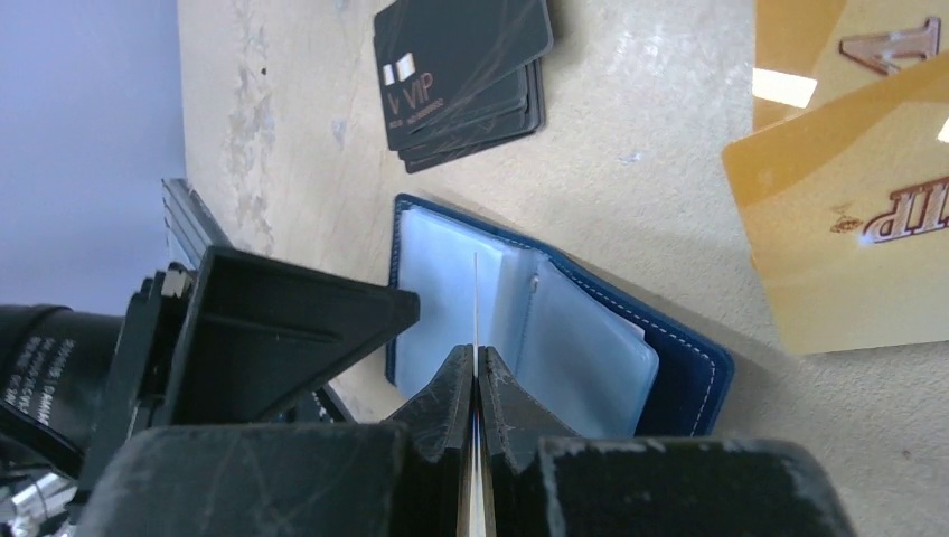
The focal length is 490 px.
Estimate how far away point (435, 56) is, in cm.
19.1
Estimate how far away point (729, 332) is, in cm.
13.8
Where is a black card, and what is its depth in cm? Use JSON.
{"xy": [452, 44], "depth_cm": 18.3}
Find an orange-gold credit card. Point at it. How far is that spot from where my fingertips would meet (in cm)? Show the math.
Where the fingertips would meet: at (477, 361), depth ≈ 14.8 cm
Orange-gold credit card: at (838, 176), depth ≈ 10.5 cm
Ahead = object depth − fingertip depth = 10.5 − 14.8 = -4.3 cm
Right of the fingertips ≈ 7.9 cm
Down from the fingertips ≈ -4.8 cm
Total distance = √(ahead² + right² + down²) = √((-4.3)² + 7.9² + (-4.8)²) = 10.2 cm
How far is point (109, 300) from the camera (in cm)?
64.0
